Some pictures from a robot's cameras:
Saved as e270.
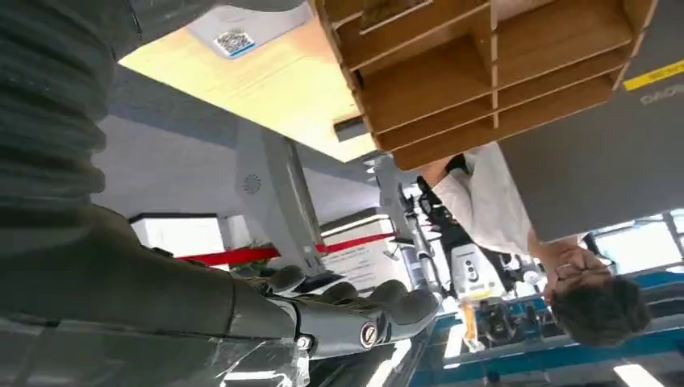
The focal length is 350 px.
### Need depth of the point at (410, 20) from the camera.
8.4 inches.

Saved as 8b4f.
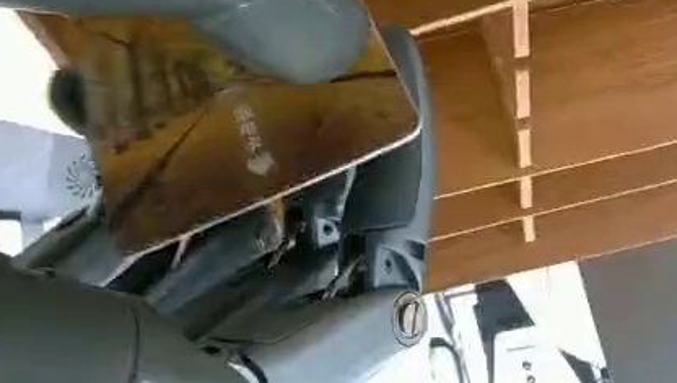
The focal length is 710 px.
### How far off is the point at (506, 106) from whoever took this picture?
7.9 inches.

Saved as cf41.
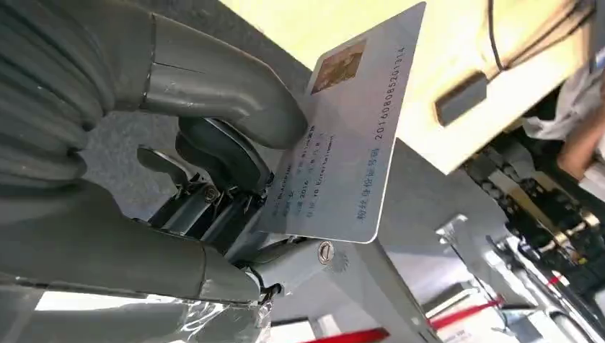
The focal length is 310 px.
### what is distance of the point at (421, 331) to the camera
41.9 inches.

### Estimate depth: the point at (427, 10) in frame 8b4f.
6.3 inches.

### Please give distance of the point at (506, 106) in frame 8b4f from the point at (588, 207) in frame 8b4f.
2.2 inches.

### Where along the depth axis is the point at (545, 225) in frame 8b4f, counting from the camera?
9.3 inches.

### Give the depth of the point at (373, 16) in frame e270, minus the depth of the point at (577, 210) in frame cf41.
-38.2 inches.

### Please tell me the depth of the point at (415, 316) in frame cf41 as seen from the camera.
43.3 inches.

